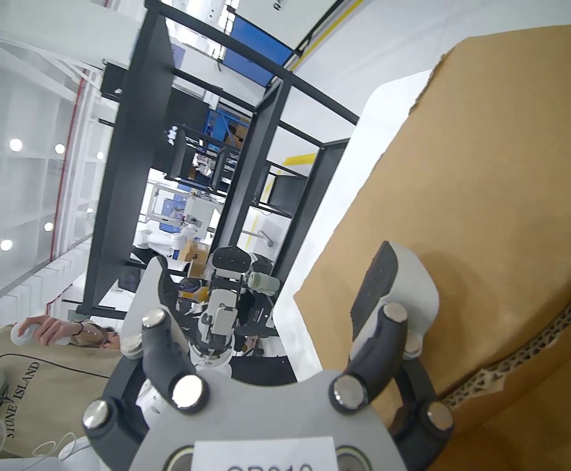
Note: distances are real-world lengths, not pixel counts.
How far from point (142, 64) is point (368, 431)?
670mm

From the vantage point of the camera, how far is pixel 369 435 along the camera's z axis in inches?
2.04

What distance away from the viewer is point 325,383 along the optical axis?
0.204 ft

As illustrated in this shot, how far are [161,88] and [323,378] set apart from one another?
806mm

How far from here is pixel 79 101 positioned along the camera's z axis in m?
3.393

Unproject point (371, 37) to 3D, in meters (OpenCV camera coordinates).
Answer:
(0.743, -1.570, 1.528)

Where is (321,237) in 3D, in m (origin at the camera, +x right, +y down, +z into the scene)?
(0.100, -0.001, 0.484)

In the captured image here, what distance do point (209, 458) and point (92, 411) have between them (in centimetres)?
4.4

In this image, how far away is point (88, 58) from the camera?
251.1 cm

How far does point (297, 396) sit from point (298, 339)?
43.7cm

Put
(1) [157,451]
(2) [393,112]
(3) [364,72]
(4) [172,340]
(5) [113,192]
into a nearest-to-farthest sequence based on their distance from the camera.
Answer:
(1) [157,451], (4) [172,340], (2) [393,112], (5) [113,192], (3) [364,72]

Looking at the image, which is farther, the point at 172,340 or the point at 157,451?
the point at 172,340

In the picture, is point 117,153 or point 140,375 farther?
point 117,153

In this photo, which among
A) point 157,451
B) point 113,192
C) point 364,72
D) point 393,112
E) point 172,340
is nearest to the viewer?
point 157,451

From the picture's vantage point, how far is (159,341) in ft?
0.241

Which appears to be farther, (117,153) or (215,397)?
(117,153)

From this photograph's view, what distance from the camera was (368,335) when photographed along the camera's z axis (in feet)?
0.250

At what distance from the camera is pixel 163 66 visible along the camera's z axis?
56.1cm

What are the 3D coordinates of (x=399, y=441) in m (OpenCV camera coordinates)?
(0.039, 0.063, 0.064)

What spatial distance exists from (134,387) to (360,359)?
7.9cm

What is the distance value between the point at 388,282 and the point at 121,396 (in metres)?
0.102

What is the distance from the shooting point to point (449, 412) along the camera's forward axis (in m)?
0.065

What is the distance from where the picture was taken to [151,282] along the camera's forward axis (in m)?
0.098
